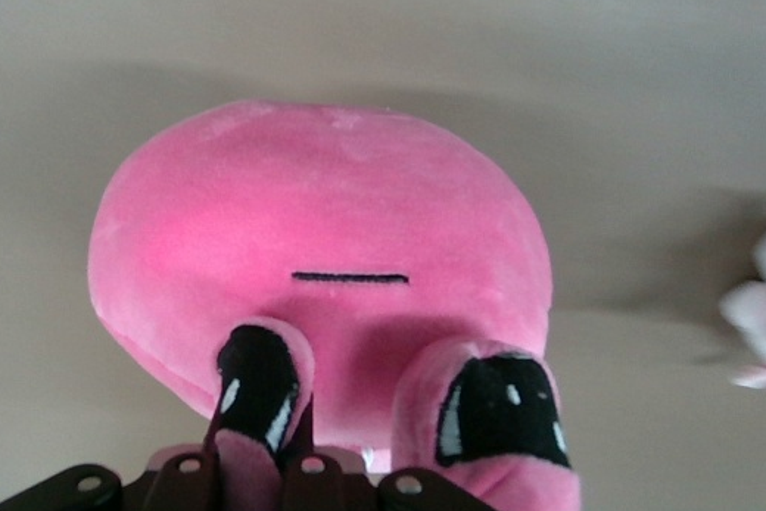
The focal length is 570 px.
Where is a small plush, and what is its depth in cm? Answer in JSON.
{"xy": [343, 258], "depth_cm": 18.6}
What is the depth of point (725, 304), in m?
0.474
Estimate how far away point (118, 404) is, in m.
0.511
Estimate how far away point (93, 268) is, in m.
0.205
